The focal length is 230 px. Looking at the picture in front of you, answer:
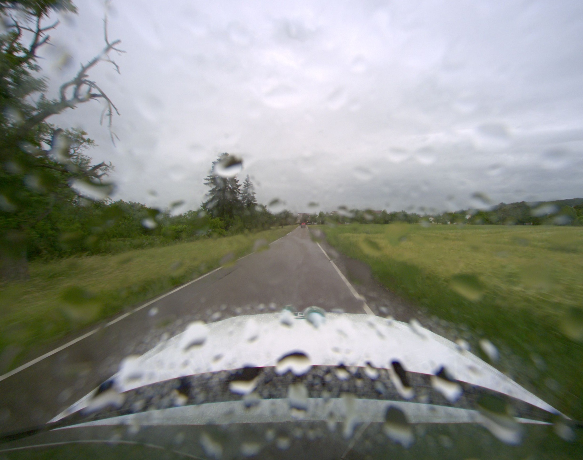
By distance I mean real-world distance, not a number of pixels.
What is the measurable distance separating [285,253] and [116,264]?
7.20 meters

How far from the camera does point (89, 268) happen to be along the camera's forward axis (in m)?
7.71

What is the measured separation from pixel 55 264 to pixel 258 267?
718cm

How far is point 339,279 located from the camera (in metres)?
6.51

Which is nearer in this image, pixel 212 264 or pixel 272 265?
pixel 272 265

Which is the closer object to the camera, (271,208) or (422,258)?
(422,258)

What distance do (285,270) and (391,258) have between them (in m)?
3.47

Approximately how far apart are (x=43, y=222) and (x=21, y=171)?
178 centimetres

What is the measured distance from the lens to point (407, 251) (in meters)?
6.97

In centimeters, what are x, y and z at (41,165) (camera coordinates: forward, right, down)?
(825, -854, -219)

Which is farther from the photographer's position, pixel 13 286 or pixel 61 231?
pixel 61 231

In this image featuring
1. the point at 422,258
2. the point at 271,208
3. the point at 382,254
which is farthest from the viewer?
the point at 271,208

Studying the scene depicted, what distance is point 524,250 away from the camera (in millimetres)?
7234

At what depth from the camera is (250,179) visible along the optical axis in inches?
2288

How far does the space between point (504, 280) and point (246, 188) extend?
58962mm

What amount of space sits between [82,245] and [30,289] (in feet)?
38.5

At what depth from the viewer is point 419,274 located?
4.96 metres

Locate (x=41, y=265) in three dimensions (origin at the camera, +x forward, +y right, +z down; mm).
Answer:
(8315, -8530, 1185)

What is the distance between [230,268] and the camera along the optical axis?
8.71 meters

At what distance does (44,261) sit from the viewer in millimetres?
8238

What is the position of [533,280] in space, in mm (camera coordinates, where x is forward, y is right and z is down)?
(3048, 3295, 677)

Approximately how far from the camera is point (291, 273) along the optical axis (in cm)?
735

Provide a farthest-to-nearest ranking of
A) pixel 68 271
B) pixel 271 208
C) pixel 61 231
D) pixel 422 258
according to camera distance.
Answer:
pixel 271 208 > pixel 61 231 > pixel 68 271 > pixel 422 258
